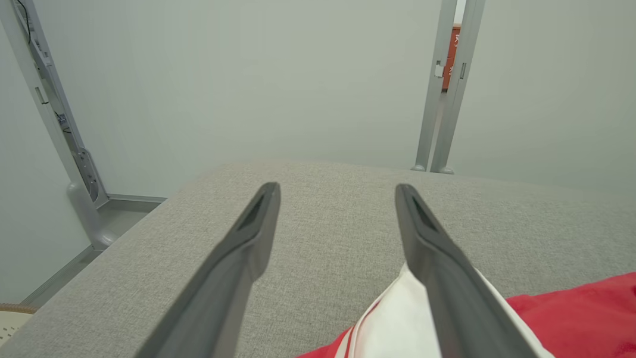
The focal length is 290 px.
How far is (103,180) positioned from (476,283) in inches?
45.26

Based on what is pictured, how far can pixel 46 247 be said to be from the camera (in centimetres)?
62.8

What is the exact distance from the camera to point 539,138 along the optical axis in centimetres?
66.7

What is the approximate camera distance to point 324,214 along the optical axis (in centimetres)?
36.2

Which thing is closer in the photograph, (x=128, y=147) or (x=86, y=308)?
(x=86, y=308)

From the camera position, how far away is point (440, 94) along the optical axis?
0.677 m

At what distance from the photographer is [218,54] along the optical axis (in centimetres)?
71.0

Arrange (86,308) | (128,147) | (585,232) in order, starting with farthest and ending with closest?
(128,147), (585,232), (86,308)

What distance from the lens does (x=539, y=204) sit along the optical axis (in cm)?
37.8

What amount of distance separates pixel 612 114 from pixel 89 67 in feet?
4.208

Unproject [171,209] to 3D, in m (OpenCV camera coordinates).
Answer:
(-0.201, 0.042, 0.407)

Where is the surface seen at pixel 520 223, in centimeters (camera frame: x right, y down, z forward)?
(24.4, 5.4, 33.8)

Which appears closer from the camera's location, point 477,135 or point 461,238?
point 461,238

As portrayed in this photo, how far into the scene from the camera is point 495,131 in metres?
0.686

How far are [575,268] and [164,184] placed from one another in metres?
0.985

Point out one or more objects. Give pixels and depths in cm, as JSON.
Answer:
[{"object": "white panel", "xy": [388, 353], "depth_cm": 17.3}]

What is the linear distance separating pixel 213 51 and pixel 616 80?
0.907m

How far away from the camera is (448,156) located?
74.4 centimetres
